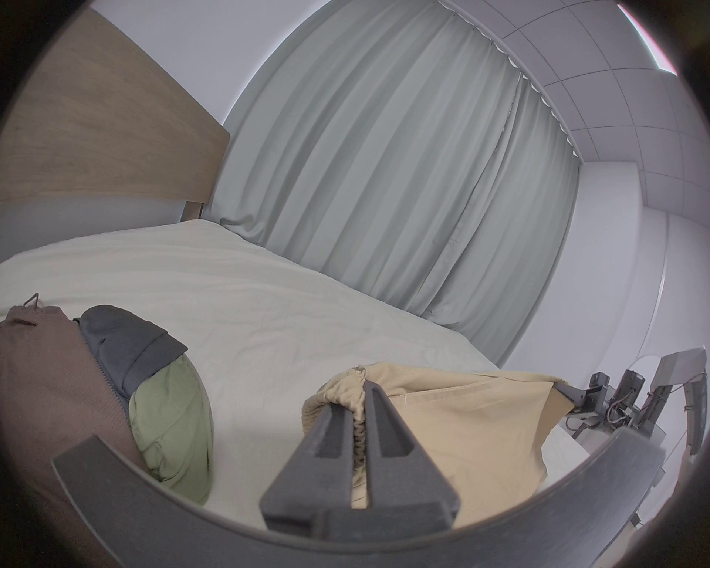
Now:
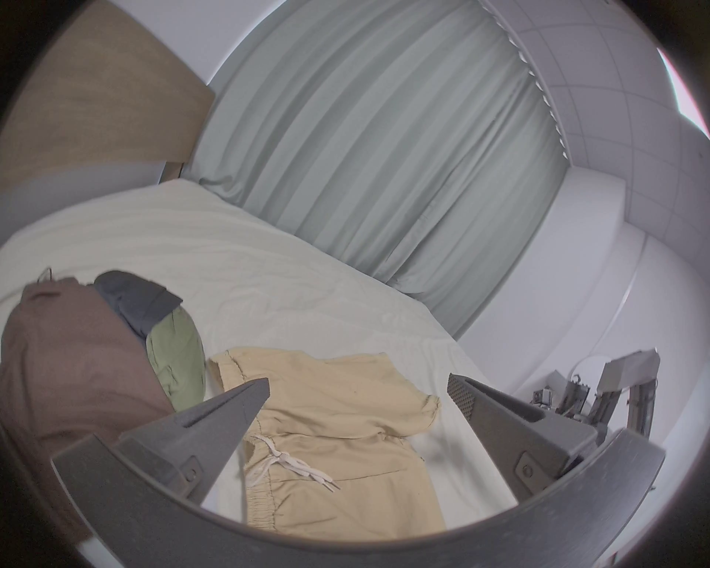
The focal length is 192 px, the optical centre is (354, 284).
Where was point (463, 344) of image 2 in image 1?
[508, 369]
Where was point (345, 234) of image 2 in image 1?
[373, 267]
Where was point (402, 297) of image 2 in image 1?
[439, 330]
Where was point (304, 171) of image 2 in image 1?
[326, 206]
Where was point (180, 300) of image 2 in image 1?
[184, 348]
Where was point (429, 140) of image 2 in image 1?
[445, 161]
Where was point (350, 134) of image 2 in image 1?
[367, 164]
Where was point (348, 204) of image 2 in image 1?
[373, 236]
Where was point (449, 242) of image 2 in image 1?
[481, 264]
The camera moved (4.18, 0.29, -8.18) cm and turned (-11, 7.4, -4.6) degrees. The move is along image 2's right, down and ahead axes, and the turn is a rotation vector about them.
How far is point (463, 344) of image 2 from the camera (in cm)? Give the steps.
Same point in image 1: (508, 369)
Lens distortion: too large to triangulate
Estimated depth ~ 193.9 cm
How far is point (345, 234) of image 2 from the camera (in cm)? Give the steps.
Same point in image 1: (373, 267)
Lens distortion: small
With the camera's turn undone = (373, 267) rotated by (11, -7.4, 4.6) degrees = (351, 230)
Disparity in x = 351 - 345 = 6 px, too small to triangulate
Estimated depth ~ 120.2 cm
